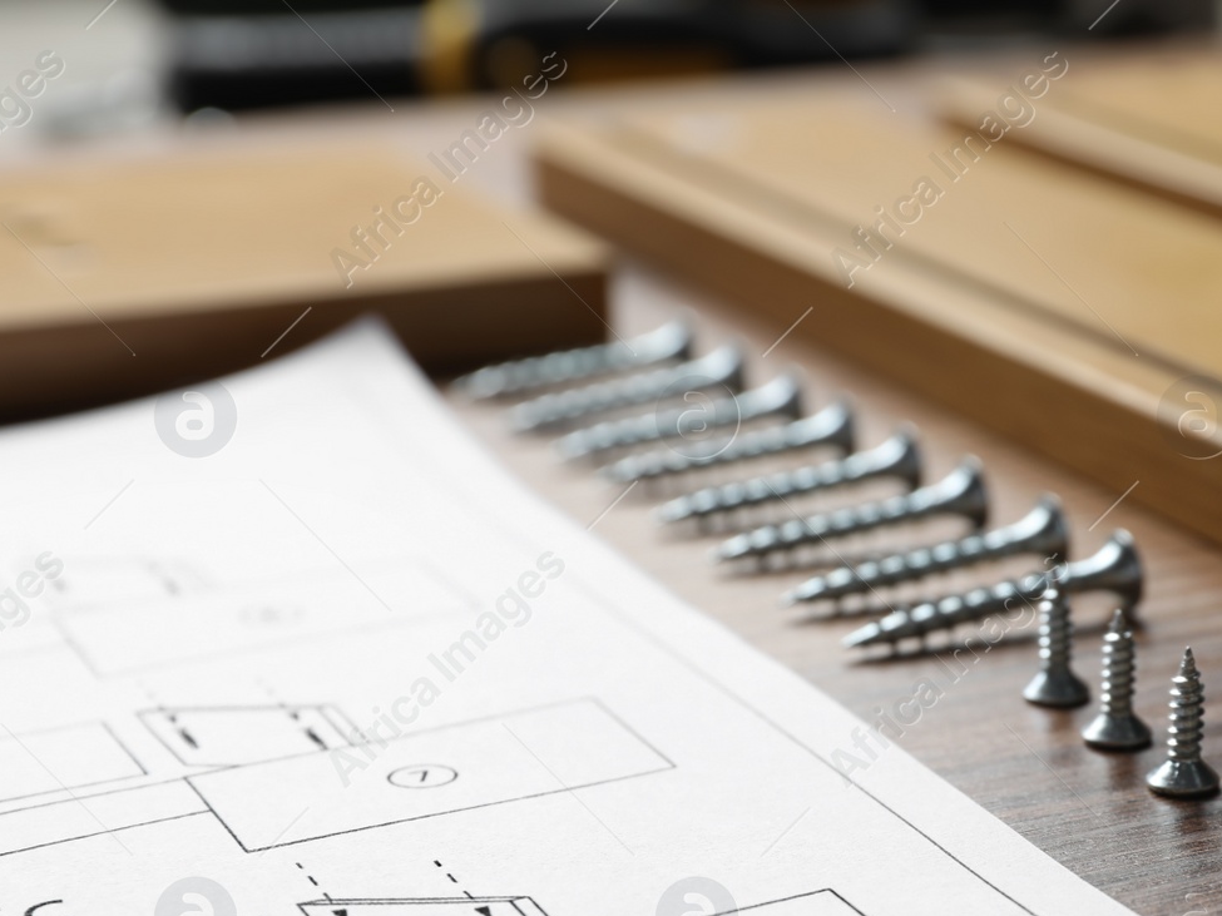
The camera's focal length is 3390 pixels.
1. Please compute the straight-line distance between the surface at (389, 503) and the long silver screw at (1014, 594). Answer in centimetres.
8.9 centimetres
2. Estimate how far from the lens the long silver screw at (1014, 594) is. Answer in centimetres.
37.7 centimetres
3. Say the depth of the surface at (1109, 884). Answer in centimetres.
31.6 centimetres
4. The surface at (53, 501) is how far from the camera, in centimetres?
42.4 centimetres
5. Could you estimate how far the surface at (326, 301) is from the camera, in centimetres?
48.5 centimetres
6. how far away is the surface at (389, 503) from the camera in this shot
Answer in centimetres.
42.0 centimetres
